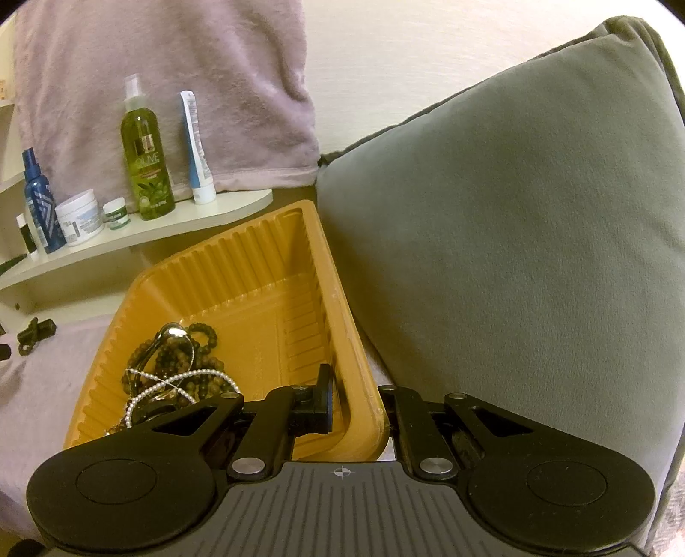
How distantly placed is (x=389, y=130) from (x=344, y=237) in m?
0.110

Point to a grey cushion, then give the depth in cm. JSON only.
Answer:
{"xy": [514, 235], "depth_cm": 14.6}

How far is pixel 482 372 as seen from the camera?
0.545 feet

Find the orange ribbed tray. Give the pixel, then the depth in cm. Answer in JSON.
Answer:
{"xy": [266, 274], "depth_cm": 31.6}

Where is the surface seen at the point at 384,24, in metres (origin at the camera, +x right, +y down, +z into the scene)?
(0.059, -0.366, 0.311)

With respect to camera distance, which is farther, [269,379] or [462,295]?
[269,379]

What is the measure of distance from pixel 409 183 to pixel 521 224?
0.088 meters

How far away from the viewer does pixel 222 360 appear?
231mm

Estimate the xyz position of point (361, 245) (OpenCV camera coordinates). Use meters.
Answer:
(0.016, -0.039, 0.245)

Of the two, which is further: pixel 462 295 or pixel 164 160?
pixel 164 160

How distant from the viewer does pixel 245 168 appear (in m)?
0.352

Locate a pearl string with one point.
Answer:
[183,375]

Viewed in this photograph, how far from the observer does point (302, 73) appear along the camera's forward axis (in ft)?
1.001

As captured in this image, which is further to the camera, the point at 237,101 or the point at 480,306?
the point at 237,101

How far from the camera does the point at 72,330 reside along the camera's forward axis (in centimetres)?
30.6

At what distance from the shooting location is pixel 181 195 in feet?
1.138

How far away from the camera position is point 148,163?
28.6cm

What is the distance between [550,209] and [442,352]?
0.347 ft

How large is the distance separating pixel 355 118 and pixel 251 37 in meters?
0.181

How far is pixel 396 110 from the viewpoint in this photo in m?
0.388
